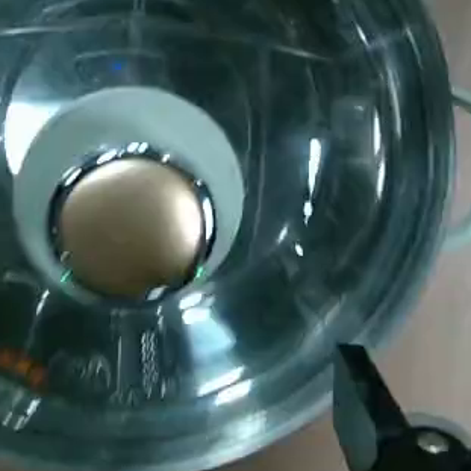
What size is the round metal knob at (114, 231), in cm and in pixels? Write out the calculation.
Real size: about 3.6 cm
Endpoints: (61, 242), (202, 214)
Size in pixels = sqrt((202 - 61)^2 + (242 - 214)^2) = 144 px
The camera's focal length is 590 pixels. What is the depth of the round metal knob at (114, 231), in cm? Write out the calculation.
Distance from the camera = focal length * real size / size in pixels = 590 * 3.6 / 144 = 14.8 cm
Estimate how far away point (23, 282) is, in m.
0.251
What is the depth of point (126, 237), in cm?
14.7
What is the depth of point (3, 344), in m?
0.239
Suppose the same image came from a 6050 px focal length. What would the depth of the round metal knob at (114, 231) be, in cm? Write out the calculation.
Distance from the camera = focal length * real size / size in pixels = 6050 * 3.6 / 144 = 151.2 cm
